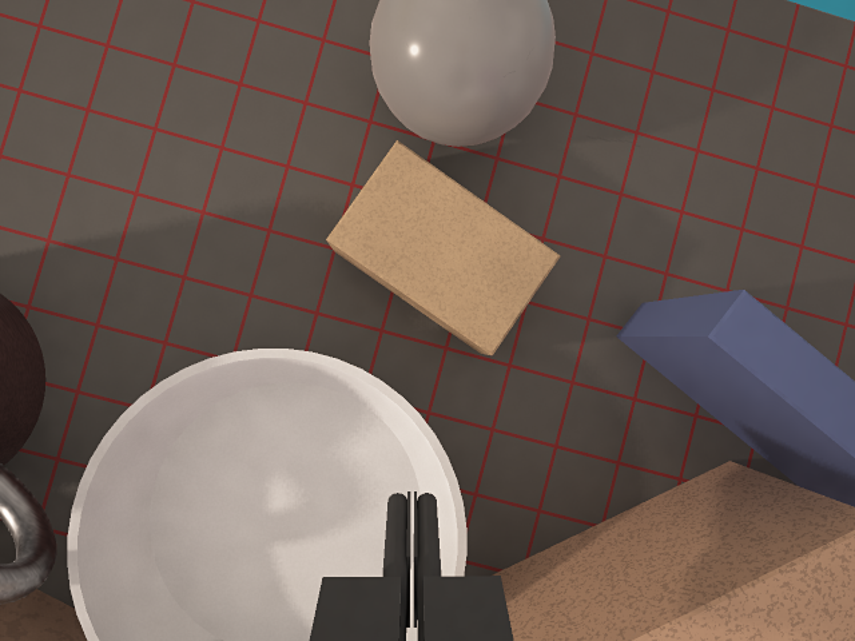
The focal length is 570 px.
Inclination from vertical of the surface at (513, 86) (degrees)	39 degrees
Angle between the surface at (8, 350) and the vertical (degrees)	2 degrees
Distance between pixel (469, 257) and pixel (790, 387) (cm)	9.3 cm
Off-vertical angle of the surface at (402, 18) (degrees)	49 degrees
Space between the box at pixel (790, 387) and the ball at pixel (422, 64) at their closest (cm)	7.5 cm
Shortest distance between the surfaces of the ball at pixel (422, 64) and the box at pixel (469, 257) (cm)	0.6 cm
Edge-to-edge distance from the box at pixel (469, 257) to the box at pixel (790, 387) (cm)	3.7 cm
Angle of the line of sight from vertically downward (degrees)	4 degrees
